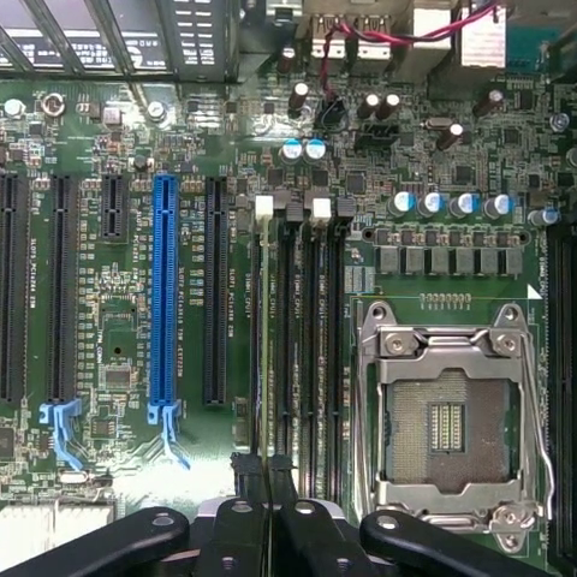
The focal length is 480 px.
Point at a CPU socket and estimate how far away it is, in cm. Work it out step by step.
Position in the image: (447, 429)
Endpoints: (353, 425), (542, 429)
Size in the image = √((542 - 353)² + (429 - 425)²) = 189 px
Physical size ≈ 7.7 cm
Distance from the camera = focal length × physical size / size in the image = 480 × 7.7 / 189 = 19.6 cm
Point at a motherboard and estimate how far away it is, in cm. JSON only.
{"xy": [174, 279], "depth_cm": 18.8}
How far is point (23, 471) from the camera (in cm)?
19.0
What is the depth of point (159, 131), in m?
0.20
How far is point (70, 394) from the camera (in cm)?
18.8
